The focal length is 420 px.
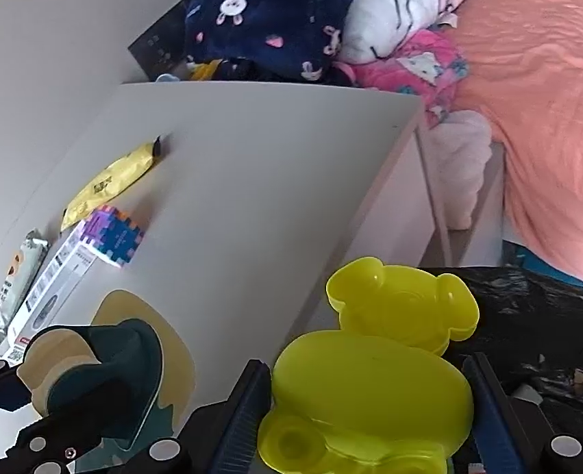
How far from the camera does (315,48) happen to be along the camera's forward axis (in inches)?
20.19

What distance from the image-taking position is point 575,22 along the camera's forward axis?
694 mm

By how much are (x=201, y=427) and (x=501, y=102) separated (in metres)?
0.725

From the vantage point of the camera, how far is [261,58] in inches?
21.25

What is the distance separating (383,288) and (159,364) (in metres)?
0.103

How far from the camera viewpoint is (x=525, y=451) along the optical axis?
6.4 centimetres

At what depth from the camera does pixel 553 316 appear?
0.285 metres

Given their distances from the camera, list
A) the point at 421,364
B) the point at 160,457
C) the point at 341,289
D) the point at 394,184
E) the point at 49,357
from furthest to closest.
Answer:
the point at 394,184 → the point at 49,357 → the point at 341,289 → the point at 421,364 → the point at 160,457

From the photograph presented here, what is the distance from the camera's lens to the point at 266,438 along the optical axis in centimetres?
10.0

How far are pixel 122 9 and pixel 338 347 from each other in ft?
2.177

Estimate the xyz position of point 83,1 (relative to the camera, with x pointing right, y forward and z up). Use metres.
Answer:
(-0.327, 0.504, 0.351)

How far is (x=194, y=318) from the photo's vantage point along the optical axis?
11.47 inches

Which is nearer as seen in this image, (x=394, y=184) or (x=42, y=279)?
(x=394, y=184)

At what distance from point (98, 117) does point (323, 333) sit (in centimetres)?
58.7

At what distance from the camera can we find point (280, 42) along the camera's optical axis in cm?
51.6

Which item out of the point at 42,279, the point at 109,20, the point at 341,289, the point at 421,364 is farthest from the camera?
the point at 109,20

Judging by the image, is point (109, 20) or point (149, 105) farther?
point (109, 20)

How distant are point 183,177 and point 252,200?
0.094 m

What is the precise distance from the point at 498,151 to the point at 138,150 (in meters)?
0.561

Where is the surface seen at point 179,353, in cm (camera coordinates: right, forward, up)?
(-4.9, 17.2, -4.9)

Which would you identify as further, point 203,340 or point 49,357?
point 203,340

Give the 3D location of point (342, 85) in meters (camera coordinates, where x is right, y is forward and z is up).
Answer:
(0.068, 0.582, 0.222)

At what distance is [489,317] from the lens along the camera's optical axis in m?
0.330
